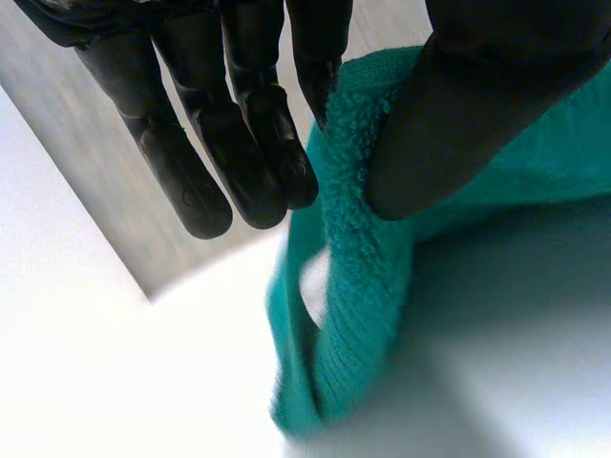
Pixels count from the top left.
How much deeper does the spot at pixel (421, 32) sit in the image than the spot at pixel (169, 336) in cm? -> 15.1 centimeters
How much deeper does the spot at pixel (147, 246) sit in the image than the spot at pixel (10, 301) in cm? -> 26.7 centimeters
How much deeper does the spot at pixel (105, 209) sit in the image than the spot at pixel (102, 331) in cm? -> 13.3 centimeters
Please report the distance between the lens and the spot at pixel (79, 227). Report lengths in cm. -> 60.4 centimeters
